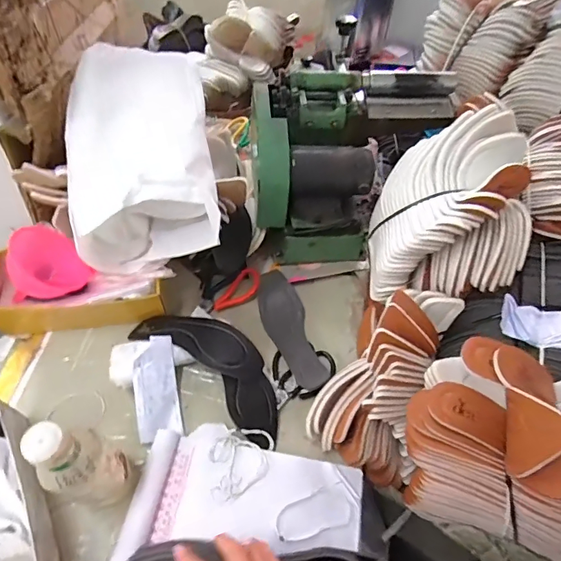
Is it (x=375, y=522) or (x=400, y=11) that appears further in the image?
(x=400, y=11)

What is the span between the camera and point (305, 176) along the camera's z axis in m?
0.733

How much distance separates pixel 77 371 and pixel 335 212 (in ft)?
1.719

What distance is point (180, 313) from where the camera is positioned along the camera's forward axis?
77.7 centimetres

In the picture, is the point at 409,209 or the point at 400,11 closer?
the point at 409,209

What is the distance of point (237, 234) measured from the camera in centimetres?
74.2

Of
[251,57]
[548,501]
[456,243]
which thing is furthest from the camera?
[251,57]

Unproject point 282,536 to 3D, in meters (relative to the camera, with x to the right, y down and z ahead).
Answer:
(0.002, 0.335, 0.560)

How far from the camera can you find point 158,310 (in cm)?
72.6

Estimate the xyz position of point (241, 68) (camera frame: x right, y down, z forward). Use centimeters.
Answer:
(-13.0, -70.5, 142.0)

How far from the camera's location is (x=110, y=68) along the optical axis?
66.3 centimetres

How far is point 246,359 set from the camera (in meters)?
0.671

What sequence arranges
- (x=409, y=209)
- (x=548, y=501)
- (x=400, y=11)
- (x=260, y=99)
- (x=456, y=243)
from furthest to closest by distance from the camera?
(x=400, y=11), (x=260, y=99), (x=409, y=209), (x=456, y=243), (x=548, y=501)

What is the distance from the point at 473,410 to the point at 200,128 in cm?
53.1

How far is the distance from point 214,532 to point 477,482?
0.334 metres

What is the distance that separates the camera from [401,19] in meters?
1.999

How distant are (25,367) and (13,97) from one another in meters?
0.412

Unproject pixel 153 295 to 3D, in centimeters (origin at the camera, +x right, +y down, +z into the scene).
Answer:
(-20.9, 2.4, 70.1)

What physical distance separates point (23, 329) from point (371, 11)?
1984 mm

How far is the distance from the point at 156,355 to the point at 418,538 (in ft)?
2.234

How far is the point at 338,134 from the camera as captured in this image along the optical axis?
80.2 centimetres

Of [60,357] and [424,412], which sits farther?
[60,357]

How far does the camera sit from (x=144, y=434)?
25.02 inches
